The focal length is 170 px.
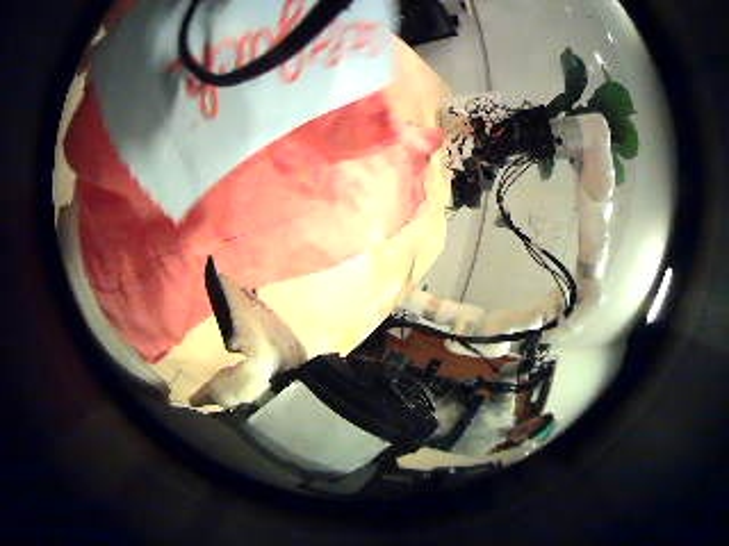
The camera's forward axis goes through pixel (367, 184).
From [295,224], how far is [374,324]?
16.62 inches

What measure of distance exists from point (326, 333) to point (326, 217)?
0.26 metres

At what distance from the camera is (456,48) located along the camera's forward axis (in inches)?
36.97

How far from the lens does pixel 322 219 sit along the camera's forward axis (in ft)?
0.68

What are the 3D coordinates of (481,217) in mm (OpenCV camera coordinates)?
(802, 231, 1058)

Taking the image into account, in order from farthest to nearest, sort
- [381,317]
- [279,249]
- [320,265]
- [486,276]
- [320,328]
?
[486,276], [381,317], [320,328], [320,265], [279,249]

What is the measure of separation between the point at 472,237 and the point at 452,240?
0.531 ft

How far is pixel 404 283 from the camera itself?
48.9 centimetres

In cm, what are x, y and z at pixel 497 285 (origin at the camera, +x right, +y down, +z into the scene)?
(103.4, 80.3, 102.2)

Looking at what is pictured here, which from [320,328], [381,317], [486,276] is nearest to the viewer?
[320,328]

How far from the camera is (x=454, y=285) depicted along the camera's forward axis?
125.8cm

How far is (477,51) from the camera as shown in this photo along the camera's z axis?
851 millimetres

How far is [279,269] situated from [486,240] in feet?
4.40

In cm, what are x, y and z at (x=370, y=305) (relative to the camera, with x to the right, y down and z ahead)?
(0.7, 29.4, 36.2)

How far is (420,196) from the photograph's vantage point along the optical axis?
444 millimetres

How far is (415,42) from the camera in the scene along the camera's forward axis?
41.96 inches

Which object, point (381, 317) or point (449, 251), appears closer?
point (381, 317)

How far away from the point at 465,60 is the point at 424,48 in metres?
0.35

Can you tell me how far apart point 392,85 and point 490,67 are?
1072 mm

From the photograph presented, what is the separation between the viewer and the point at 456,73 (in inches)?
39.30

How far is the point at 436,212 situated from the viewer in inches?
24.22

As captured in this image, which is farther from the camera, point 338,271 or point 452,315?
point 452,315

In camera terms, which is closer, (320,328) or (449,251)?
(320,328)
